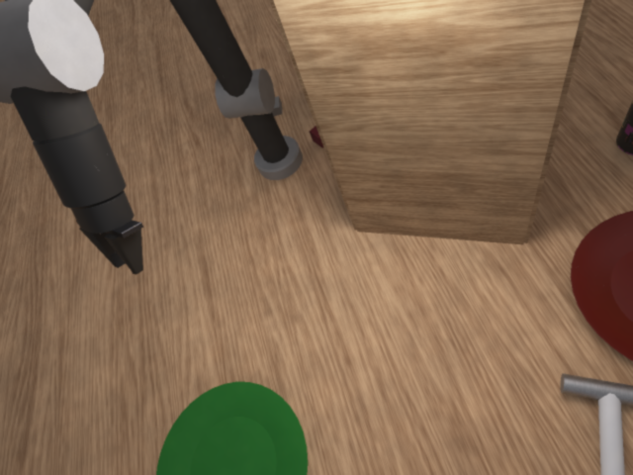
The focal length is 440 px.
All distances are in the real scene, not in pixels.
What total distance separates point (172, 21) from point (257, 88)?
2.842 ft

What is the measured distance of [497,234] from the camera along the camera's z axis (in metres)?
0.72

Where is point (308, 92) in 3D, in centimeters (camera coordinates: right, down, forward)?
(-1.0, -18.1, 55.1)

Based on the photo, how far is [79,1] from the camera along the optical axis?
0.40 metres

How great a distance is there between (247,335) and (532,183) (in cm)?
51.5

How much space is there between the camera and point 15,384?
86.2 centimetres

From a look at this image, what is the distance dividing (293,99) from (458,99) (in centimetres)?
63.2

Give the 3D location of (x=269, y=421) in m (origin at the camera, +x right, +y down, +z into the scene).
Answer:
(-0.073, 0.285, 0.688)

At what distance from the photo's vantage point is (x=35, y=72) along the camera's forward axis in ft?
1.15

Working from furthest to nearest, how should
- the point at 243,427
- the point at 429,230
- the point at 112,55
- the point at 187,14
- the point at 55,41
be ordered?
the point at 112,55 → the point at 429,230 → the point at 243,427 → the point at 187,14 → the point at 55,41

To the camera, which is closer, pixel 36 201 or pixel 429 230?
pixel 429 230

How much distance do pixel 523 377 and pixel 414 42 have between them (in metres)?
0.48

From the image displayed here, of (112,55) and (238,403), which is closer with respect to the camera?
(238,403)

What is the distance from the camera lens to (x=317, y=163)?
944 mm

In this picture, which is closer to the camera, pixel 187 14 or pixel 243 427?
pixel 187 14

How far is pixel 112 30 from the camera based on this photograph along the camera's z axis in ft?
4.92

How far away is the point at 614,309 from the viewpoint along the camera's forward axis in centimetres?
63.9

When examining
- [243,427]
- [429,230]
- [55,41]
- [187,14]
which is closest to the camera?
[55,41]

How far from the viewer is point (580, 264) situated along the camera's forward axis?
26.55 inches

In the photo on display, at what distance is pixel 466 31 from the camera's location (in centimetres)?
43.0

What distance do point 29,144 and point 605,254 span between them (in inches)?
56.61

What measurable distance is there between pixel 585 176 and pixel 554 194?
6.2cm

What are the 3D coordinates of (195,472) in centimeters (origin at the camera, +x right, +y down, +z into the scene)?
(-18.7, 36.2, 68.2)
